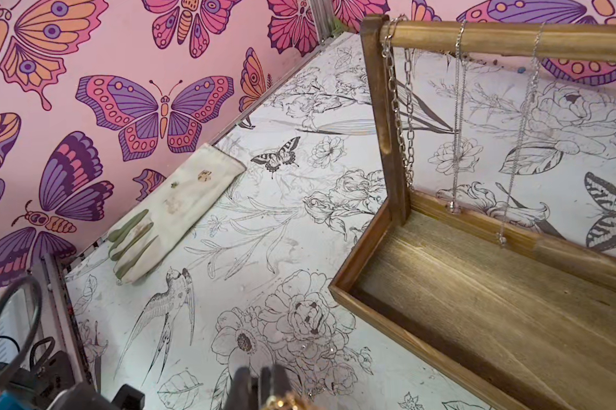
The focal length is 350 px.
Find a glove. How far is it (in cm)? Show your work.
Position in the image: (150, 229)
Edges: (115, 265), (226, 154)
Span in pixels = √((226 - 115)² + (265 - 154)²) = 157 px
Real span ≈ 25.0 cm
Depth = focal length · real span / span in pixels = 350 · 25.0 / 157 = 55.7 cm
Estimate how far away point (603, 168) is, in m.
0.385
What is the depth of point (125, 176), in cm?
68.5
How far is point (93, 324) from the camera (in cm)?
52.3
